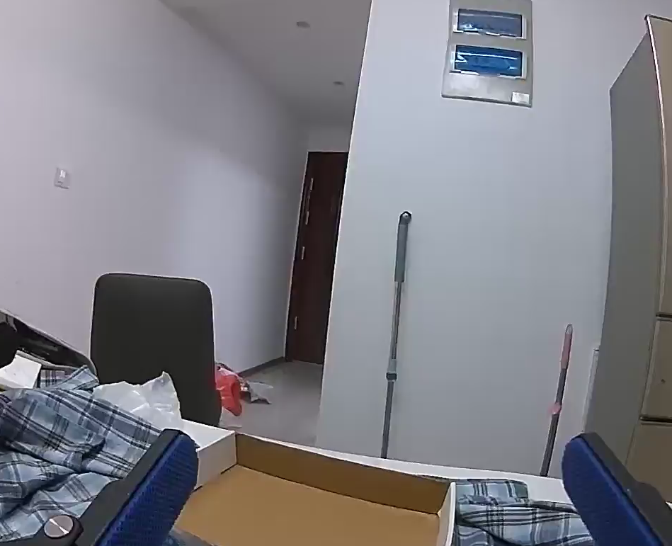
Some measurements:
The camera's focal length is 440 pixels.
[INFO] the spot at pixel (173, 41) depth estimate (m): 2.23
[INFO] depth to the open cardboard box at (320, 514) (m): 0.36
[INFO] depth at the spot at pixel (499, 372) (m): 1.37
